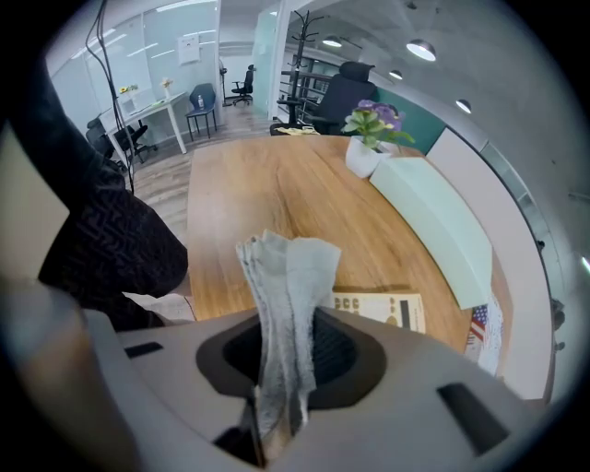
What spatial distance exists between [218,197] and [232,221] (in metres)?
0.05

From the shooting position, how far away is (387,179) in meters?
0.22

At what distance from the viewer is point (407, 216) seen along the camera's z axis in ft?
0.69

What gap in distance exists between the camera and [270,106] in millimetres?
1785

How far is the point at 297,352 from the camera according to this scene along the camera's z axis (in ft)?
0.24

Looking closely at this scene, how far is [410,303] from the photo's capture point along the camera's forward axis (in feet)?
0.45

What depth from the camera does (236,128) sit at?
5.638ft

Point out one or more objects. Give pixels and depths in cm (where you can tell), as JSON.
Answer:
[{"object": "cloth", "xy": [288, 296]}, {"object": "calculator", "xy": [380, 310], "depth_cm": 13.2}]

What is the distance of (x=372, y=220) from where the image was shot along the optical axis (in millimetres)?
205

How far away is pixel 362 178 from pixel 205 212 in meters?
0.29

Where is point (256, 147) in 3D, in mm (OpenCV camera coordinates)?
(-83, -186, 264)

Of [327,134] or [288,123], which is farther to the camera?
[288,123]

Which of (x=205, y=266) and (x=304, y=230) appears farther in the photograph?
(x=304, y=230)

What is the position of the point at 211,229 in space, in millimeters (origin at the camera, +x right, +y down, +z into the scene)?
(-106, -7, 161)

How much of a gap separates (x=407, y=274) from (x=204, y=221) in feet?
0.96

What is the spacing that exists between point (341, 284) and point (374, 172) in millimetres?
223

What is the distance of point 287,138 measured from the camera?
0.30 m

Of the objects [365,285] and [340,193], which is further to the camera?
[340,193]
